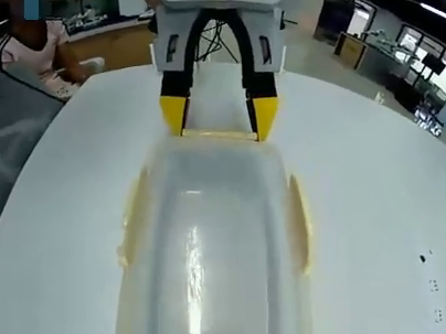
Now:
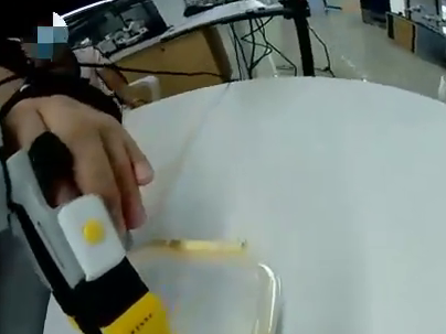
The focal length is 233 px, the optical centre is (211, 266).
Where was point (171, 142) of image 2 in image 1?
[134, 95]
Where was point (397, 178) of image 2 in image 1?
[319, 129]
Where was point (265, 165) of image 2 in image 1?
[215, 112]
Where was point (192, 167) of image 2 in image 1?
[154, 110]
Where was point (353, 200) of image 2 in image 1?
[284, 136]
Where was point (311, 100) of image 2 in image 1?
hidden
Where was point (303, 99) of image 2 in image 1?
hidden
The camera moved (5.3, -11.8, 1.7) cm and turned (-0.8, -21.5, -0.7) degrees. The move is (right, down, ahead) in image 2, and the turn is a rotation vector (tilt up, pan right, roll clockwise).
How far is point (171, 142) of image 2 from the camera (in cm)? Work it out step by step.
Match in image 1: (134, 95)
Lens distortion: too large to triangulate
Depth ~ 32.1 cm
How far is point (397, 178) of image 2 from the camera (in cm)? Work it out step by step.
Match in image 1: (319, 129)
Lens distortion: too large to triangulate
Depth ~ 19.5 cm
